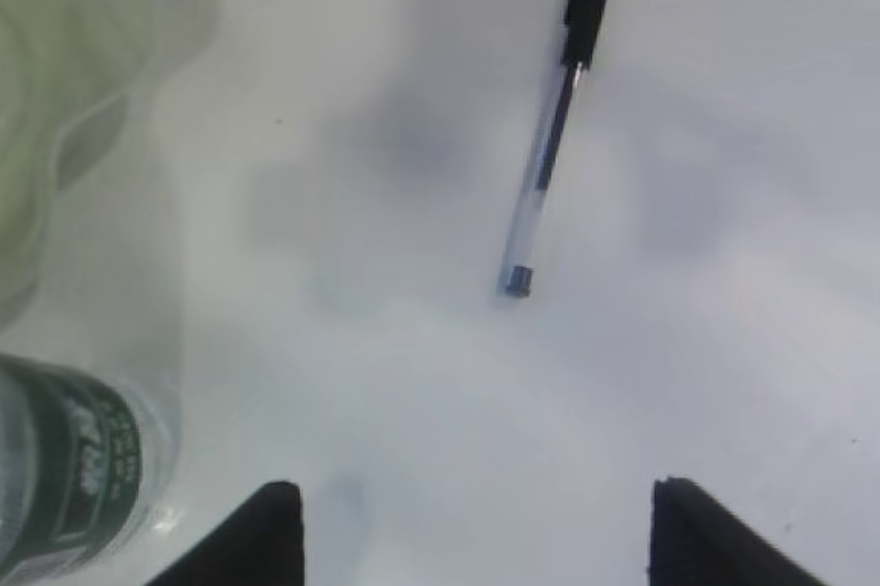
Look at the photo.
* **the pen depth along approach from fingertips:** 14.9 centimetres
* **L/R of the pen w.r.t. gripper:** Right
* **end effector tip to the bottle at (73, 455) distance:** 10.9 centimetres
* **the pen vertical displacement from end effector boresight, wrist camera:** 1.7 centimetres up
